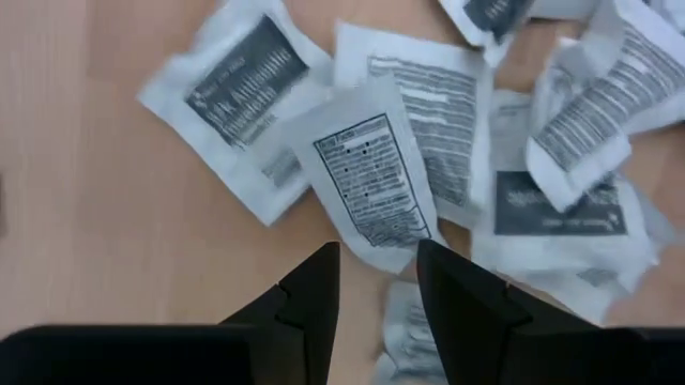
**the white sachet at (x=350, y=139) how wide
Answer in a sentence.**
The white sachet at (x=350, y=139) is approximately 1.3 inches in width.

**Along the viewing direction, how far away is the white printed packet at (x=246, y=80)? Answer in a sentence.**
The range from the camera to the white printed packet at (x=246, y=80) is 3.9 inches.

**Let me know the depth of the white sachet at (x=350, y=139). Answer in a sentence.**
In camera coordinates, the white sachet at (x=350, y=139) has a depth of 3.9 inches.

**What is the length of the white sachet at (x=350, y=139) at its widest or tallest, whichever is longer? Answer in a sentence.**
The object referred to as the white sachet at (x=350, y=139) is roughly 2.0 inches long.

